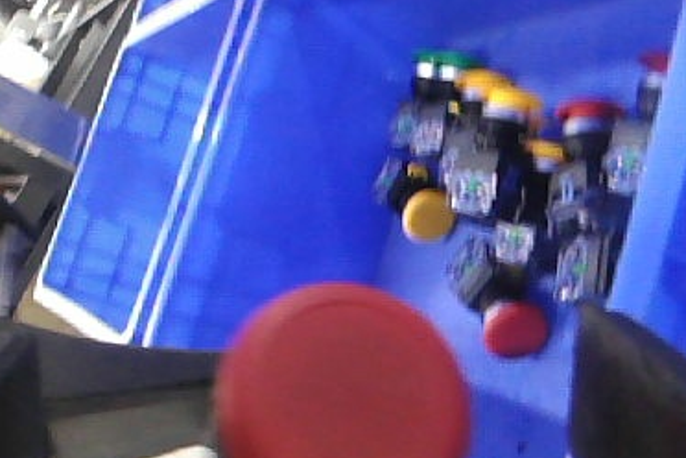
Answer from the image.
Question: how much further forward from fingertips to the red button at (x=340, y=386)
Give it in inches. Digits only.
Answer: 0.8

